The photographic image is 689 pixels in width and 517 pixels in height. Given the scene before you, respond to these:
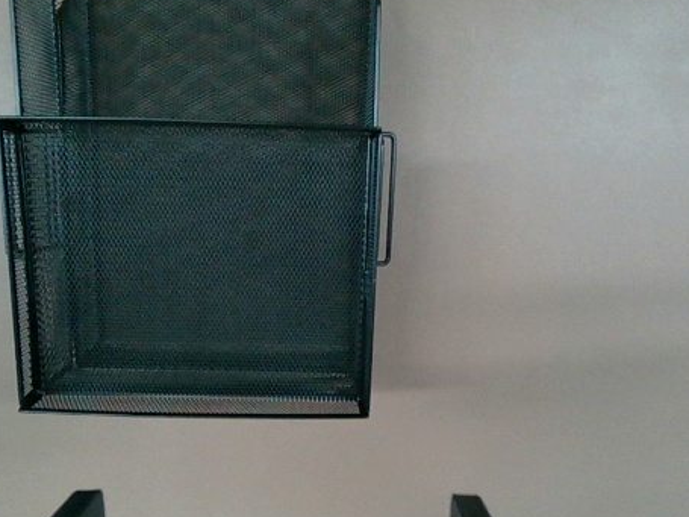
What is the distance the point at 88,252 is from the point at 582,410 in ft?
1.617

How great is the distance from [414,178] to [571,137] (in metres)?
0.147

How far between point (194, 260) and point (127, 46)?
193mm

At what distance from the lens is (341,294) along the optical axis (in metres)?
0.542

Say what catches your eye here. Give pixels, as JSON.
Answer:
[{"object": "black two-tier mesh tray", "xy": [191, 123]}]

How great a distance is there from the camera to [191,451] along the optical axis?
56.0 centimetres

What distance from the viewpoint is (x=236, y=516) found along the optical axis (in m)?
0.572

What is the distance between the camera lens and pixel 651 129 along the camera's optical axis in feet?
1.802

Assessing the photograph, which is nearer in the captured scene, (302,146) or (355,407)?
(355,407)

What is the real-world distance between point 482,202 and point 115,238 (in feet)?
1.099

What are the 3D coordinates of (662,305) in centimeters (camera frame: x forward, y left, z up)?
(57.1, -30.6, -4.6)

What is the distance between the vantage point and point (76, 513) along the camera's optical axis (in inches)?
5.07

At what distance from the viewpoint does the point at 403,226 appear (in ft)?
1.792

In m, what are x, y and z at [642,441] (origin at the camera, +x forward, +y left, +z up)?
(0.588, -0.301, -0.185)

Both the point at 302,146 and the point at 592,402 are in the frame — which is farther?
the point at 592,402

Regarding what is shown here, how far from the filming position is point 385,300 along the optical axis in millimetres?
554

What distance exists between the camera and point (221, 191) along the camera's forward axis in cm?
52.1

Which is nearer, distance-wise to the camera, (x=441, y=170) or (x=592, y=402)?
(x=441, y=170)
